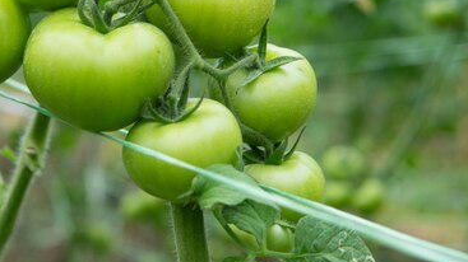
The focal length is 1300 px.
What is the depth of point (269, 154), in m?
0.600
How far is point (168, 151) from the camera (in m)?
0.560
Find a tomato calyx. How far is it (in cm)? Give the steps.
Pixel: (110, 13)
Opposite edges: (78, 12), (151, 6)
Apparent size = √((151 − 78)² + (12 − 6)²) = 73 px
True size ≈ 3.2 cm
Distance = focal length × true size ÷ apparent size = 1300 × 3.2 ÷ 73 = 57.0 cm
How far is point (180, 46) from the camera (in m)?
0.599
